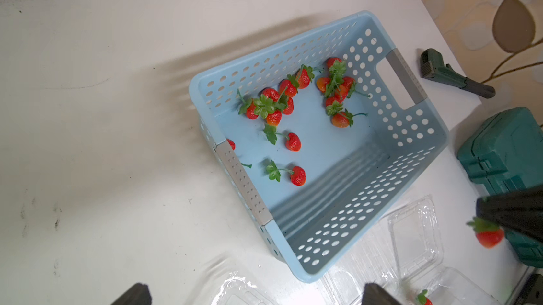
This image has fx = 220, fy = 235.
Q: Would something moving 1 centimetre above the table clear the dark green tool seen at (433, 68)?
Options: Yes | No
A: No
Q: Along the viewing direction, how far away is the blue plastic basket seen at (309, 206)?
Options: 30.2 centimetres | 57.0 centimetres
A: 30.2 centimetres
